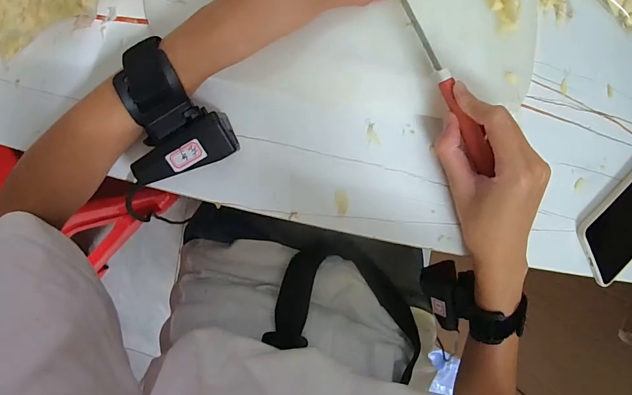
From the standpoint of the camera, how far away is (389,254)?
16.82 inches

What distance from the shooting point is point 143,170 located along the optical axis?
0.800ft

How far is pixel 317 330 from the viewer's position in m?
0.346

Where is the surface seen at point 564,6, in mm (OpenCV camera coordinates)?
(226, -176, 283)

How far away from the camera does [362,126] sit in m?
0.281

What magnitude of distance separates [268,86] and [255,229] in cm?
18.2

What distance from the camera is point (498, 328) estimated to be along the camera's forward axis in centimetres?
28.3

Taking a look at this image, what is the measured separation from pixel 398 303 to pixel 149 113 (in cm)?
31.3

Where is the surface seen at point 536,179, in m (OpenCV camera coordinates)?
(0.142, -0.011, 0.230)

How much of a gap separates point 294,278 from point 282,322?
0.145 ft

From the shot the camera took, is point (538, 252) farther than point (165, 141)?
Yes

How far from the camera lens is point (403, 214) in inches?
11.54

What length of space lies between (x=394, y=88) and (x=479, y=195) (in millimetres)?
99

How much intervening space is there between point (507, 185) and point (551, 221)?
120 mm

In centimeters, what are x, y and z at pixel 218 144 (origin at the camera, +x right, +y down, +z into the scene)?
(-6.2, -3.3, 24.5)

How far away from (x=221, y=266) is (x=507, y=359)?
295 millimetres

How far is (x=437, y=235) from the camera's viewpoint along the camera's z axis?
29.6 centimetres

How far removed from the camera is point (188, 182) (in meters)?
0.280

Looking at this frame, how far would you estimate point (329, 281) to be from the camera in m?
0.387
